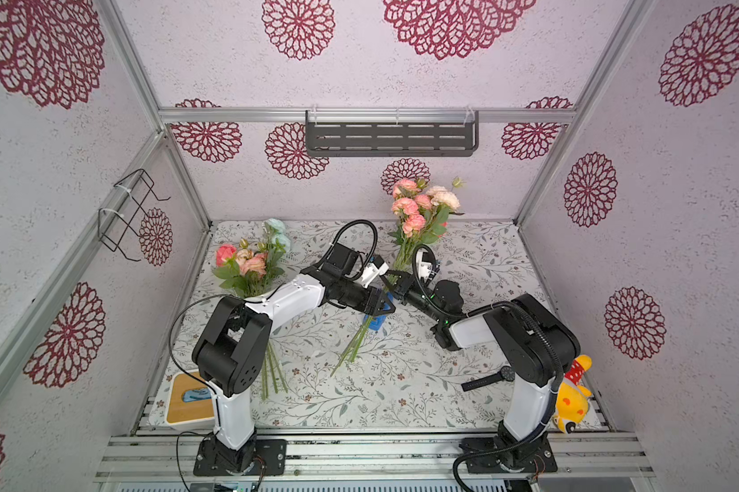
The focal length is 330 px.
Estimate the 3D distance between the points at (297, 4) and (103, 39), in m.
0.450
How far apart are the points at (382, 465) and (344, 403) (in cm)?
15.8
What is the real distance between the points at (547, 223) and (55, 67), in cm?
135.9
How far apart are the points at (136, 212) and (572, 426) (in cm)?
115.4
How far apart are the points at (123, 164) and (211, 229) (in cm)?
44.7
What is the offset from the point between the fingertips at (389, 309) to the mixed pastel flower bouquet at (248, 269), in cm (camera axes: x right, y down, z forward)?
-41.0, -9.6, 14.4
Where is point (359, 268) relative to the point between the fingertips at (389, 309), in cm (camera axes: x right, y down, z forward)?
-7.8, -10.9, -4.9
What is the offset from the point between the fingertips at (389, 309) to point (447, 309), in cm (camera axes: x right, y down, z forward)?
11.9, -1.9, -11.7
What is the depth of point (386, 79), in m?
0.887
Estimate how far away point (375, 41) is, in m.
0.816
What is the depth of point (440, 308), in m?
0.750
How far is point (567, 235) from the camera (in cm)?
102.4
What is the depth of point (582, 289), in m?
0.971
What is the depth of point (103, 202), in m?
0.760
